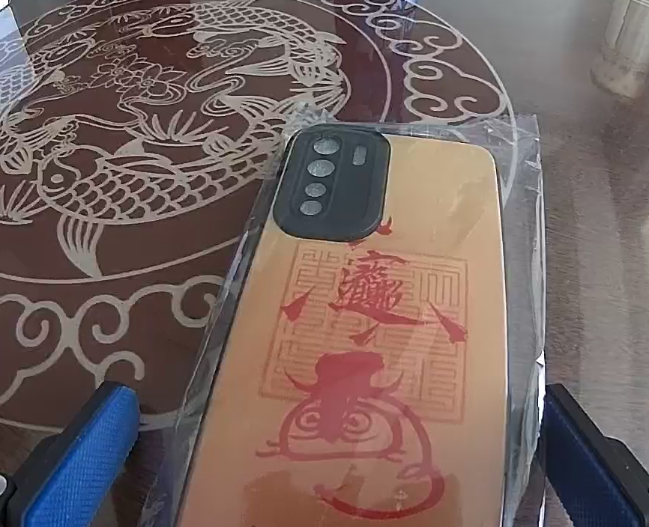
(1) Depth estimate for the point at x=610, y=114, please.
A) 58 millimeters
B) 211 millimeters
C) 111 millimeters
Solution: B
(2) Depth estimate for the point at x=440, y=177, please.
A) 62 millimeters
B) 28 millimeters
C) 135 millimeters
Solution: C
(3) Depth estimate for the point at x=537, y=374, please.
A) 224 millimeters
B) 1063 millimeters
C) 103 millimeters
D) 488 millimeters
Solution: C
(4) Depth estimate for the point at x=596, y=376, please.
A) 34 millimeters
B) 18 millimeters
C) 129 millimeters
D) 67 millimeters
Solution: C
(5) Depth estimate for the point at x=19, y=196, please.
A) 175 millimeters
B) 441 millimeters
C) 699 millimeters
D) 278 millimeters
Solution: A
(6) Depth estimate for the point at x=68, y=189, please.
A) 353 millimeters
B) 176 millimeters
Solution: B
